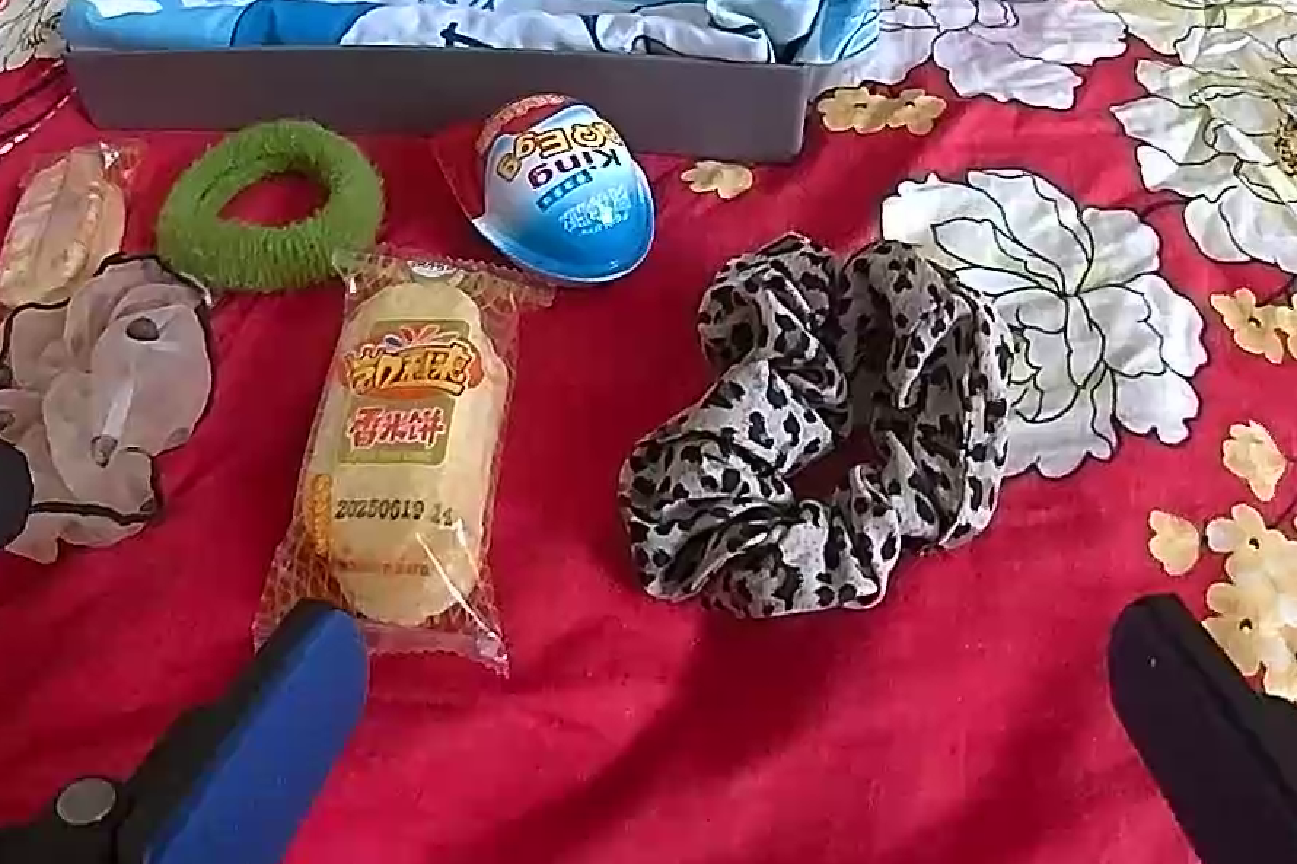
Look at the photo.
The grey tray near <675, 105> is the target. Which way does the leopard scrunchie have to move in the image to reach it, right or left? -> left
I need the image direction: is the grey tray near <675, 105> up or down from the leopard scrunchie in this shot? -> up
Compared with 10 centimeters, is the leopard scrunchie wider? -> no
